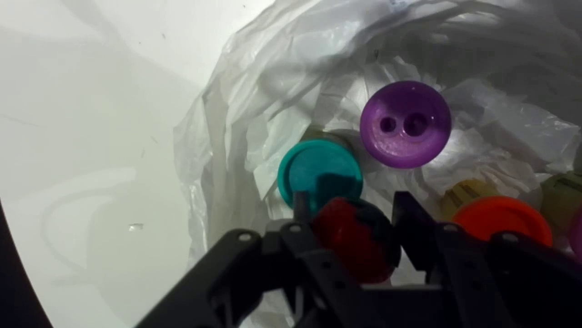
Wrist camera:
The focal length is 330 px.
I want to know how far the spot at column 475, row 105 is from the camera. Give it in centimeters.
Roughly 20.7 cm from the viewpoint.
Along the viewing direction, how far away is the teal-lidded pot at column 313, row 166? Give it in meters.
Its depth is about 0.198 m.
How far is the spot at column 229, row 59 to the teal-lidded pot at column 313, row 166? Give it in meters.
Around 0.076 m.
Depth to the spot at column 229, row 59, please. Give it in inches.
Maybe 6.8 in.
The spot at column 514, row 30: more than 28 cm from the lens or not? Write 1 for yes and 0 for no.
0
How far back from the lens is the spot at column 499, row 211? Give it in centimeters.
Estimated at 18.2 cm.
